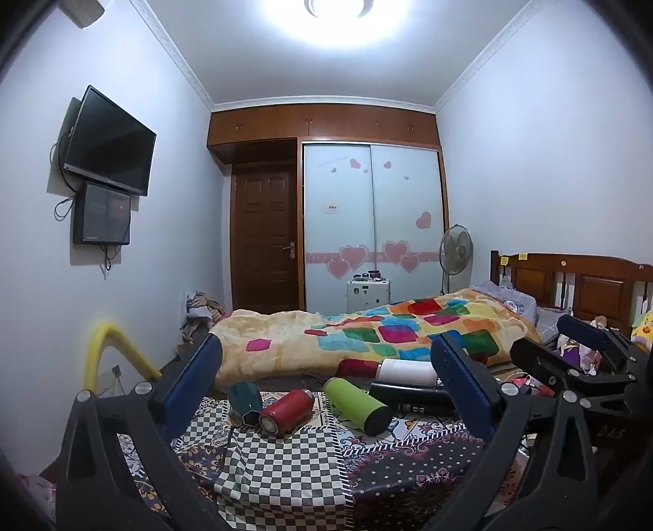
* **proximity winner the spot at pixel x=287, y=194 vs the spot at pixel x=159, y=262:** The spot at pixel x=159, y=262
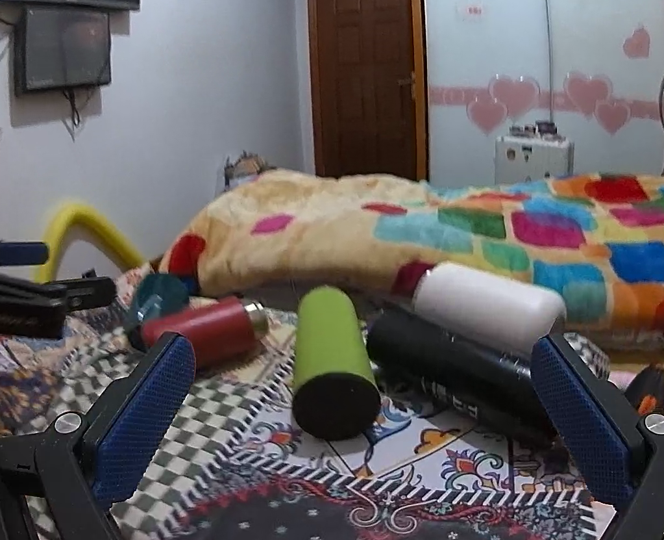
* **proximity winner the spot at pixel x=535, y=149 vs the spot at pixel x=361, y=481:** The spot at pixel x=361, y=481
